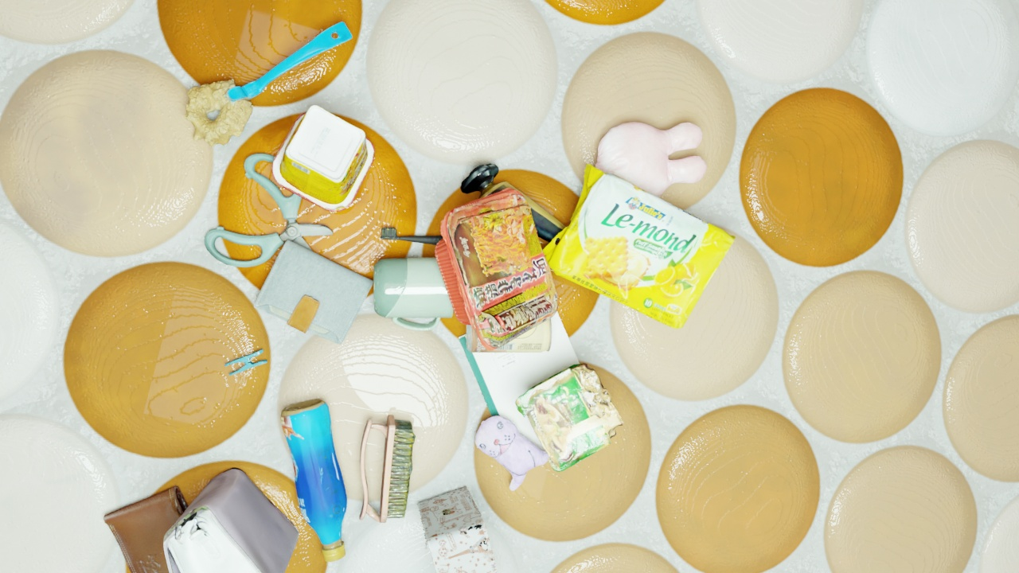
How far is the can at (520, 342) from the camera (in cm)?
102.3
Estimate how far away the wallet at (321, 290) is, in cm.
99.7
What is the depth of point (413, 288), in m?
0.97
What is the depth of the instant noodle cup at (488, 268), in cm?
96.4
